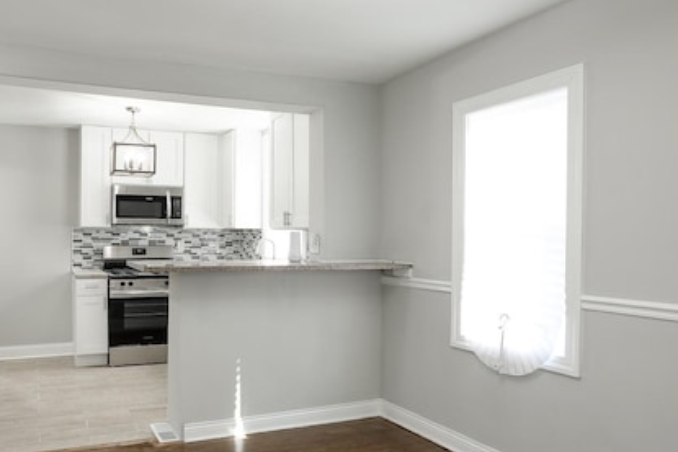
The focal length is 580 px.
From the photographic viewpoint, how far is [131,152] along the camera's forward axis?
5255mm

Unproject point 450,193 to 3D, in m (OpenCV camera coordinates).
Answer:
(0.69, -0.20, 3.75)

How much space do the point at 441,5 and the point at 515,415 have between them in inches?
86.9

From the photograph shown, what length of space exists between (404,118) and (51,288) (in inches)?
170

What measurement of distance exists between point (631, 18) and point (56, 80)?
10.2ft

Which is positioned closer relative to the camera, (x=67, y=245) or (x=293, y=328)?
(x=293, y=328)

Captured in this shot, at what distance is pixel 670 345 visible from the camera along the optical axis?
8.42 feet

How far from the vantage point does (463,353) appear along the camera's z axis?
11.9 ft

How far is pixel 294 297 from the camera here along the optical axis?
4.06 m

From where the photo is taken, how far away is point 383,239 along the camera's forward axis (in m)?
4.44

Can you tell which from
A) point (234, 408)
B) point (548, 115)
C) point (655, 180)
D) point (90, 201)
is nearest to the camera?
point (655, 180)

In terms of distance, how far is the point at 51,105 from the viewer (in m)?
5.00

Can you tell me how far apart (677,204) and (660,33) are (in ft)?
2.42

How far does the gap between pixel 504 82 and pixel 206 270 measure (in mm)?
2061

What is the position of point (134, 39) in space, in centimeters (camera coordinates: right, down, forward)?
(-120, -109, 329)

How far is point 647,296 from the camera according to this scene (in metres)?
2.65

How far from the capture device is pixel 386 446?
12.1 ft

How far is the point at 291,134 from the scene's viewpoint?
15.5 ft

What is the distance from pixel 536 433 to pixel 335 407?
4.95ft

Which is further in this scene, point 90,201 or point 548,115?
point 90,201

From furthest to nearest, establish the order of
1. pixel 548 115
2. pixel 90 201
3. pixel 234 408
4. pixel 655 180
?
pixel 90 201
pixel 234 408
pixel 548 115
pixel 655 180

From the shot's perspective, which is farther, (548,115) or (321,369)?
(321,369)

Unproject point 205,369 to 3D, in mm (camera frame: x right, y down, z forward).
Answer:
(-892, 954, 3712)
